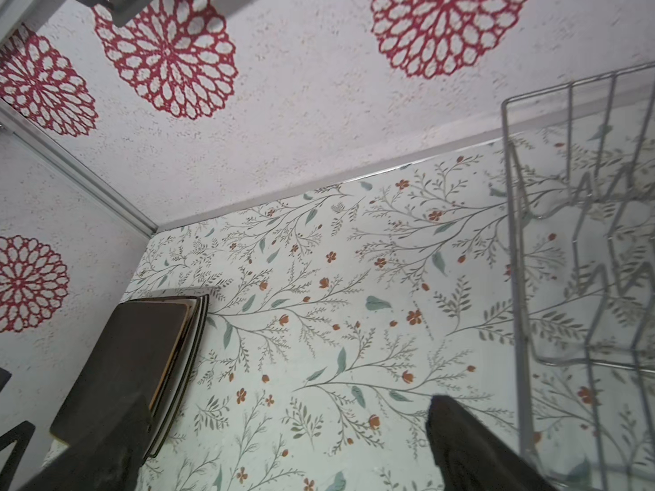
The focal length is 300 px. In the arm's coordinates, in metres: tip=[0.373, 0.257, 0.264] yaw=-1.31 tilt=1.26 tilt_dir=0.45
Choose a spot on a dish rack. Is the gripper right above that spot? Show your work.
Dish rack: pixel (618, 328)
Where the gripper would land: (438, 486)
Offset right in the picture ~ 0.173 m
Offset up in the picture ~ 0.088 m
Picture right, in the arm's axes = (cos(yaw), sin(yaw)) = (cos(-1.31), sin(-1.31)) = (0.258, -0.966)
Picture up, in the arm's axes = (-sin(yaw), cos(yaw)) = (0.966, 0.258)
Move = offset right * picture right + offset up * picture up = 0.173 * (0.258, -0.966) + 0.088 * (0.966, 0.258) = (0.130, -0.144) m
Goal = tip + move = (0.373, 0.257) + (0.130, -0.144) = (0.503, 0.113) m
Length of the move = sqrt(0.130**2 + (-0.144)**2) = 0.194 m
Lined up (within 0.02 m)? 0.194 >= 0.02, so no
